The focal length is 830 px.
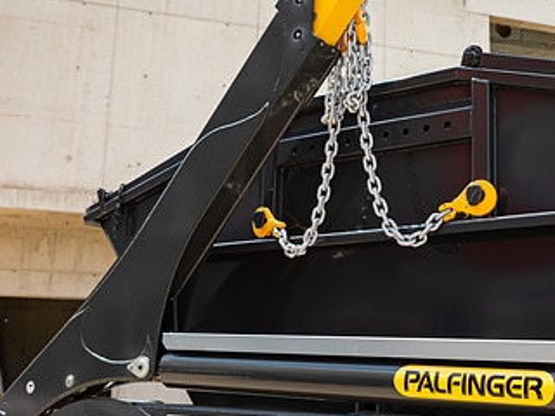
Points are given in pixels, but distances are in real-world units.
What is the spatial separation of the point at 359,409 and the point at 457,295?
21.9 inches

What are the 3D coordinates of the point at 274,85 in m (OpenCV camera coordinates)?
(-0.01, -0.50, 3.43)

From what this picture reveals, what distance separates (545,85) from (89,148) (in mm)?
11380

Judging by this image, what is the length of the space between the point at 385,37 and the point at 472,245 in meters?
12.1

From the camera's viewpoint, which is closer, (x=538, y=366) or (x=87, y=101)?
(x=538, y=366)

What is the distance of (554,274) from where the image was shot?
111 inches

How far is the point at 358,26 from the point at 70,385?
2.09 metres

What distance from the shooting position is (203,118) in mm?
14187

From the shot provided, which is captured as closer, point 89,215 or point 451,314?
point 451,314

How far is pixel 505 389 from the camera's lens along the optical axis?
258cm

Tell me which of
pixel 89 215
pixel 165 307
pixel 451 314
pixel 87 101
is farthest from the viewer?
pixel 87 101

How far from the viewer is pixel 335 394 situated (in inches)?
120

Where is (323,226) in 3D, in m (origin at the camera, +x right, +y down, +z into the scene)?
(0.20, 0.08, 3.54)

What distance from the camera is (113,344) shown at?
383 centimetres

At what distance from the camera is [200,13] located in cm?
1421

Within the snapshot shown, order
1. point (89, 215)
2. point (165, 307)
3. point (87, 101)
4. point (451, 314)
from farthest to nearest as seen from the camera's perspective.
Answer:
1. point (87, 101)
2. point (89, 215)
3. point (165, 307)
4. point (451, 314)

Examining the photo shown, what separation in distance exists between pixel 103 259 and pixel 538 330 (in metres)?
13.0

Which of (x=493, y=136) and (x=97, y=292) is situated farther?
(x=97, y=292)

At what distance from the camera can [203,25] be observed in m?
14.2

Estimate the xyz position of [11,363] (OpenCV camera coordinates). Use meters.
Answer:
(-7.00, 4.15, 23.35)

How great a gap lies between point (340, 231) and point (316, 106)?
22.3 inches

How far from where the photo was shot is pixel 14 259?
14916 mm

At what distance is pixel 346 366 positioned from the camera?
3048 mm
